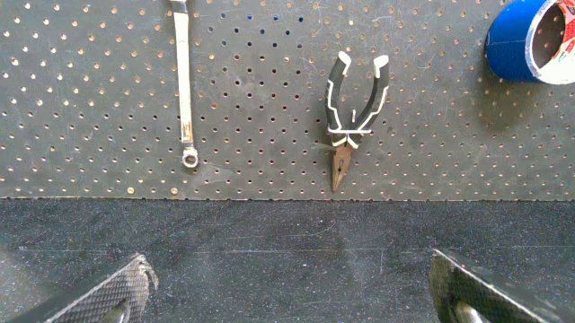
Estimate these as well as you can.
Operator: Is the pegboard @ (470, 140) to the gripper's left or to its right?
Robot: Right.
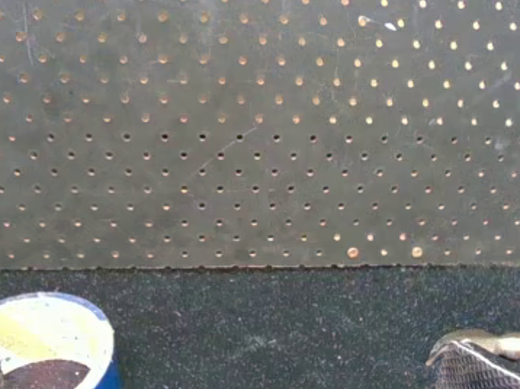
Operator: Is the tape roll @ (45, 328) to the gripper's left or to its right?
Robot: Left.
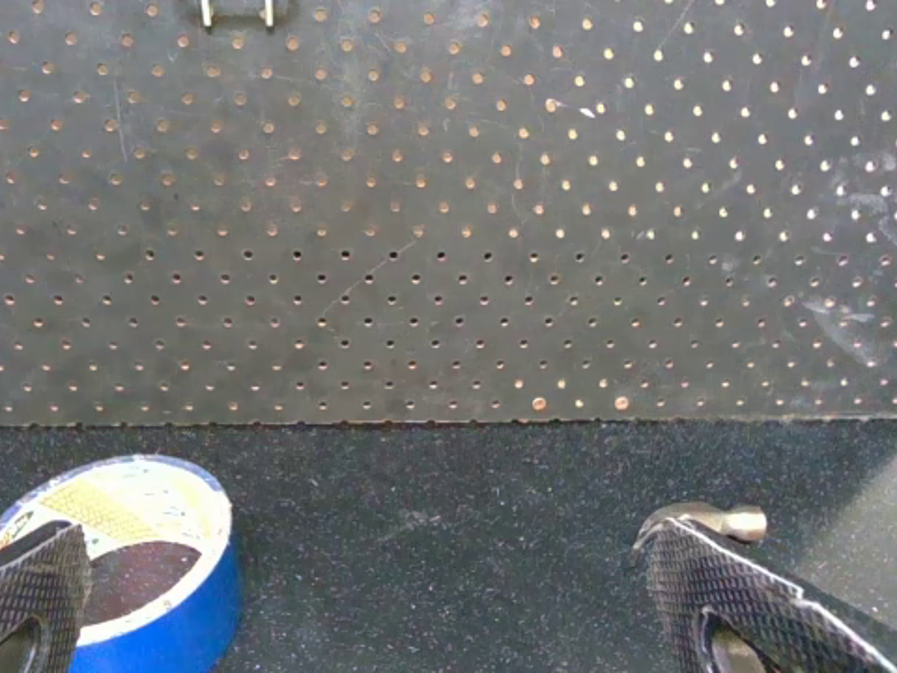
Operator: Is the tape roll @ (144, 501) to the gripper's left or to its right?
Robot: Left.
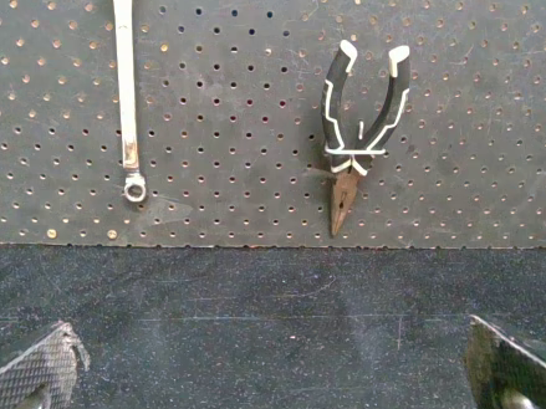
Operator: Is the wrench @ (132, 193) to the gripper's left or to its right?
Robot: Left.
